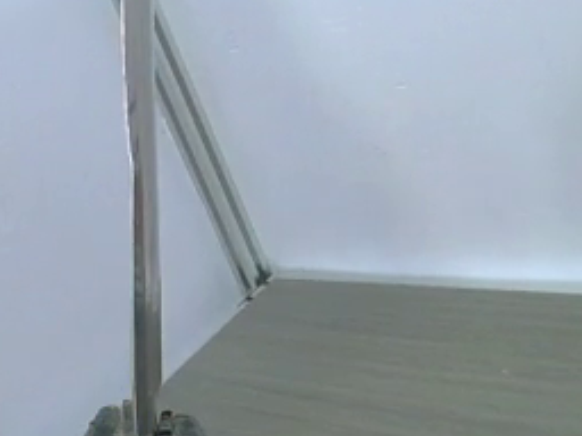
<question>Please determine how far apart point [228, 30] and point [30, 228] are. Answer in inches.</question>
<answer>10 in.</answer>
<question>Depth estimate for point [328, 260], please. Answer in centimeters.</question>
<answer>93 cm.</answer>
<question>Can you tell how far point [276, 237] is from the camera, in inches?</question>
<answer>38 in.</answer>
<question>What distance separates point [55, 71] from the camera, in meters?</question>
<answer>0.82 m.</answer>
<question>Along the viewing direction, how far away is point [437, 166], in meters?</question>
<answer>0.79 m.</answer>
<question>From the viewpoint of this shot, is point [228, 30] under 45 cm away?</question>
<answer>No.</answer>
